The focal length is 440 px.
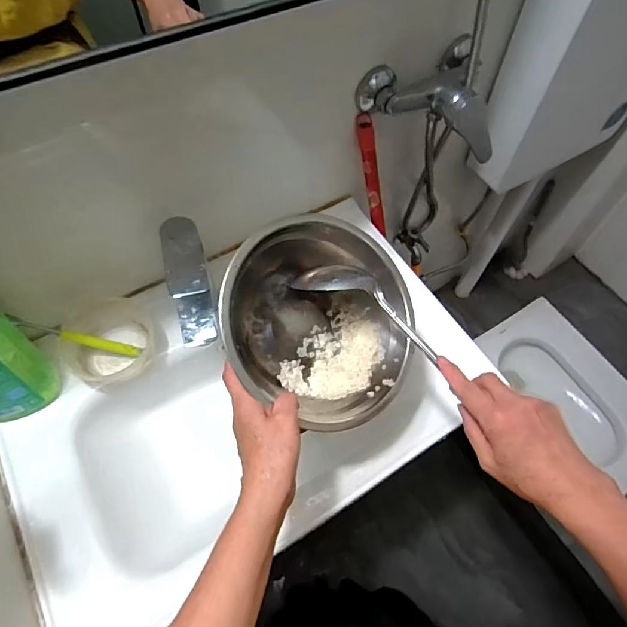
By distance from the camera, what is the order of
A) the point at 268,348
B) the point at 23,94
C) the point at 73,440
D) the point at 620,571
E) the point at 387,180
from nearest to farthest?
the point at 620,571 → the point at 268,348 → the point at 73,440 → the point at 23,94 → the point at 387,180

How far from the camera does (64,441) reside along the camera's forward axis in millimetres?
552

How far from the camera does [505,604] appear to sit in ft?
3.619

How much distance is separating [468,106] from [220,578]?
1.895 feet

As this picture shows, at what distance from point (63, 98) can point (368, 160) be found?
0.459 metres

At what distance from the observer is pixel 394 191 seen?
867mm

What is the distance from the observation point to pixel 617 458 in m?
1.203

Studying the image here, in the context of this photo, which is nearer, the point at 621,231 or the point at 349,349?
the point at 349,349

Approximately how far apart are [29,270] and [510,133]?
0.795 meters

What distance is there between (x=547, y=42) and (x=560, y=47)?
2.3 cm

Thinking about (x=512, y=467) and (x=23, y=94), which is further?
(x=23, y=94)

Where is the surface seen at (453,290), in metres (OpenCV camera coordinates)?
(0.444, -0.074, 1.381)

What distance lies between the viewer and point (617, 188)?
1.128 meters

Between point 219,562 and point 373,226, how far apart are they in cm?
54.7

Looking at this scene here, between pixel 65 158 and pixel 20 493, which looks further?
pixel 65 158

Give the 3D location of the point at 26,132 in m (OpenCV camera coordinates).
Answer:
(-0.408, -0.259, 0.646)

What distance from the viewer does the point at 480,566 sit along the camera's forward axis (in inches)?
44.71

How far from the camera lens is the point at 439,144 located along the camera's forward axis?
2.218 ft

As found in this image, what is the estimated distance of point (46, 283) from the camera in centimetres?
68.9

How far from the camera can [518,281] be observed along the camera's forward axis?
1.412 meters

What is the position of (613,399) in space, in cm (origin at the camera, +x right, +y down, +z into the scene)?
(85.0, 24.3, 122.5)

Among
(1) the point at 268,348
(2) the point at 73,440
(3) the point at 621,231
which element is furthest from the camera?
(3) the point at 621,231

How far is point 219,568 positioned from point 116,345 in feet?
1.160
